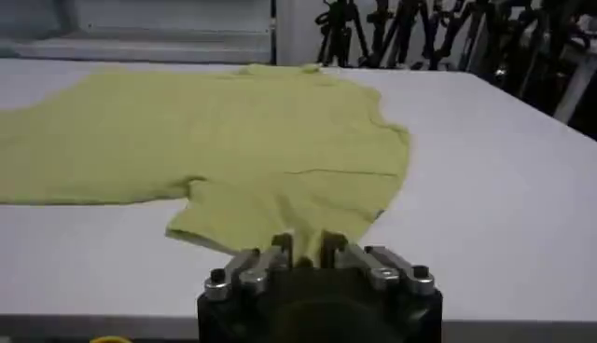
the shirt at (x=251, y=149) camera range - 35.0 cm.
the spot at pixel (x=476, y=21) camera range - 117.6 cm.
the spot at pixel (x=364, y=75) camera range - 64.1 cm.
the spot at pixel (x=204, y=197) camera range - 26.9 cm.
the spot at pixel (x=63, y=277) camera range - 19.9 cm.
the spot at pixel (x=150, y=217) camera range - 25.0 cm.
